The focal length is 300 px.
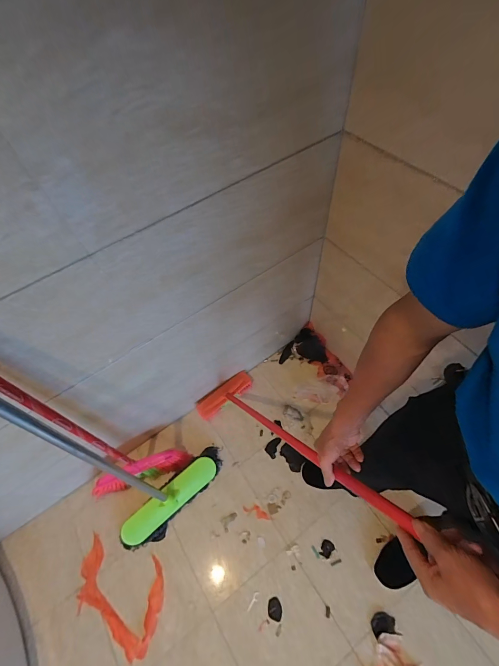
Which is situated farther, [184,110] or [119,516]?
[119,516]

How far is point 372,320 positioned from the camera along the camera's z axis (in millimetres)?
995

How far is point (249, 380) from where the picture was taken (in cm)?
122.7

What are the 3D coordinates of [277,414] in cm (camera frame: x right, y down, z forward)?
(11.2, 32.7, 119.7)

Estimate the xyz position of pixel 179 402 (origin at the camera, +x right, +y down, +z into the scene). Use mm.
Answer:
(-264, 264, 1123)

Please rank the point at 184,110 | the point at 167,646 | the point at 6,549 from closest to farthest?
the point at 184,110, the point at 167,646, the point at 6,549

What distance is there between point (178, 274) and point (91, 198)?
0.828 feet

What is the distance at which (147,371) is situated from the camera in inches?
34.00

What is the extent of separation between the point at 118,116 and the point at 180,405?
3.090 ft

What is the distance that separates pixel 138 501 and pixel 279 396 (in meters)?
0.640

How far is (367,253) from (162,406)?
824mm

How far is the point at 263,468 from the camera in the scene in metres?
1.098

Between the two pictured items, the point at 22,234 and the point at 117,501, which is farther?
the point at 117,501

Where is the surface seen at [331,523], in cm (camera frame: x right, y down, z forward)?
(27.8, 64.2, 99.8)

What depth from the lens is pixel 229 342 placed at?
41.18 inches

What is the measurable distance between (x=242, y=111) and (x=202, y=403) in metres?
0.978

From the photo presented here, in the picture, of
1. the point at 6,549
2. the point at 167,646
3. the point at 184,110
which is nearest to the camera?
the point at 184,110

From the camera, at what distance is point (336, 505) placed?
1023 millimetres

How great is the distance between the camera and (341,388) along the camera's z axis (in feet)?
3.940

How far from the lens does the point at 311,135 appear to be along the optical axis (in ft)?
2.157

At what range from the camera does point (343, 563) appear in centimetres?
93.6

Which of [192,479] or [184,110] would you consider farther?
[192,479]

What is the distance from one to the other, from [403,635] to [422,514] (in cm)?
31.9
